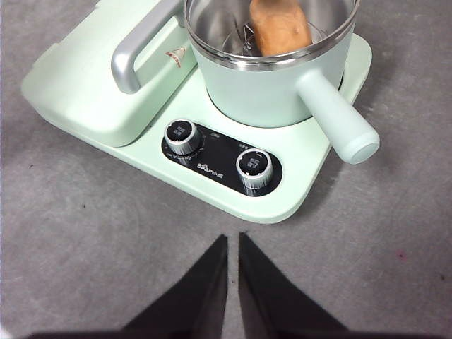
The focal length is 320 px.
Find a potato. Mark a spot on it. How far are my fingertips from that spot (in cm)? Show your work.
Where the fingertips would meet: pixel (234, 245), depth ≈ 12.3 cm
Potato: pixel (279, 25), depth ≈ 28.4 cm
Forward = object depth - fingertip depth = 28.4 - 12.3 = 16.1 cm
Right of the fingertips ≈ 4.1 cm
Down from the fingertips ≈ -15.7 cm
Total distance = sqrt(forward^2 + right^2 + down^2) = sqrt(16.1^2 + 4.1^2 + (-15.7)^2) = 22.9 cm
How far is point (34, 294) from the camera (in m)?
0.336
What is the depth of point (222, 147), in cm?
31.9
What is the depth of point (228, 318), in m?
0.296
